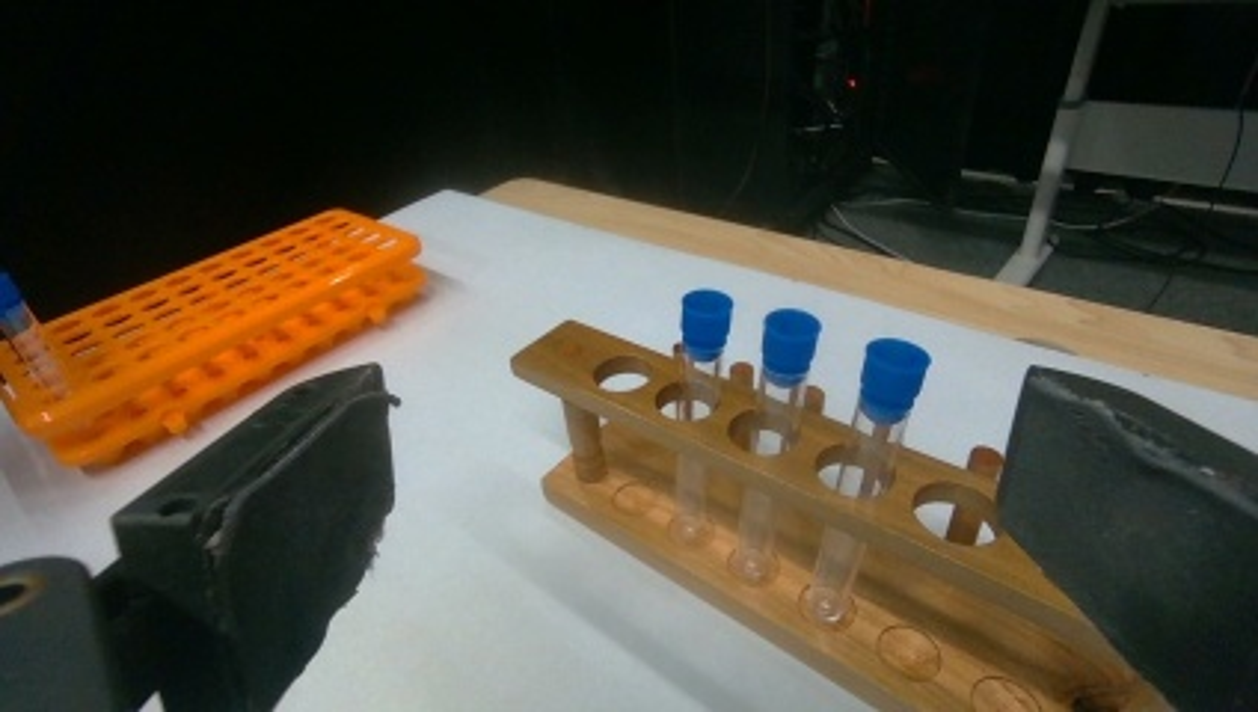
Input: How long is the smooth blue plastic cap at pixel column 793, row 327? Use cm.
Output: Around 2.2 cm, longest side.
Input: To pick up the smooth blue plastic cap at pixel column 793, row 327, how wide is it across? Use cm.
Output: 1.4 cm wide.
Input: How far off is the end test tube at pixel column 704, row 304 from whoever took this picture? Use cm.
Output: Maybe 20.0 cm.
